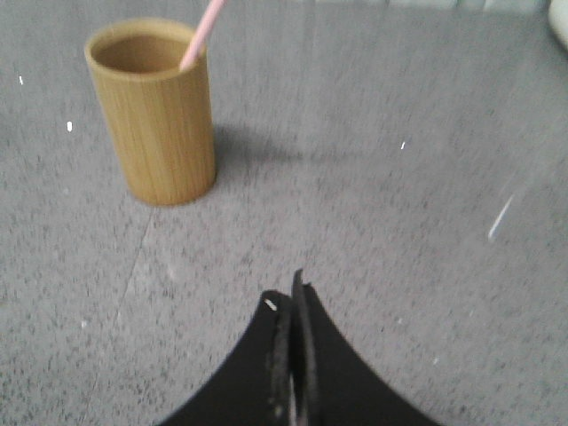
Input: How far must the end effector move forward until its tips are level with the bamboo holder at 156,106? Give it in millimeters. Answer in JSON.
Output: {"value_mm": 202}
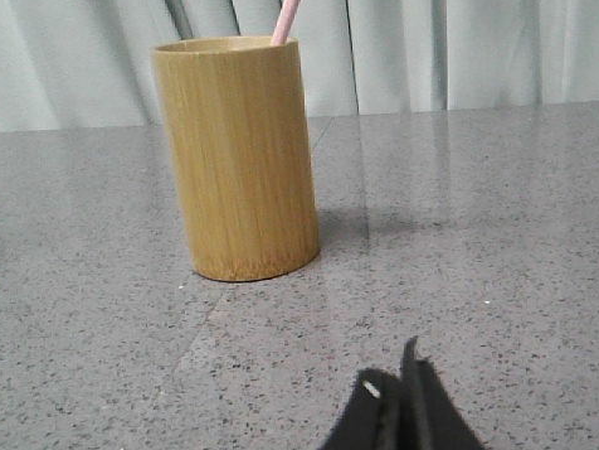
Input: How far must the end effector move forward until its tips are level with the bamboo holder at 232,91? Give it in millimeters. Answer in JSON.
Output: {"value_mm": 229}
